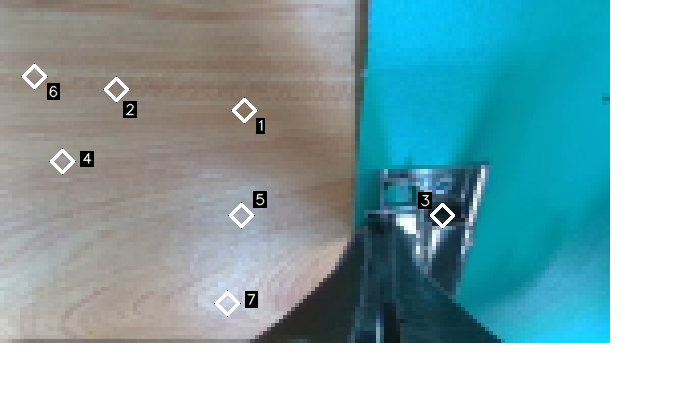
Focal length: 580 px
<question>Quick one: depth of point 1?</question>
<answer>11.9 centimeters.</answer>
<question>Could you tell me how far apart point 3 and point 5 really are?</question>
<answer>5.3 centimeters.</answer>
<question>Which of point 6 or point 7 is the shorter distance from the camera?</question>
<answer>Point 6.</answer>
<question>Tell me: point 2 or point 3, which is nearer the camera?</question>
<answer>Point 2.</answer>
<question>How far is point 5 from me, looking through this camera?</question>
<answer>13.9 centimeters.</answer>
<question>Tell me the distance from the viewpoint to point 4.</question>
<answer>11.6 centimeters.</answer>
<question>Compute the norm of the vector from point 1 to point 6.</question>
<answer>3.7 centimeters.</answer>
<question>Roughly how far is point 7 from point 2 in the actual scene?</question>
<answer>7.1 centimeters.</answer>
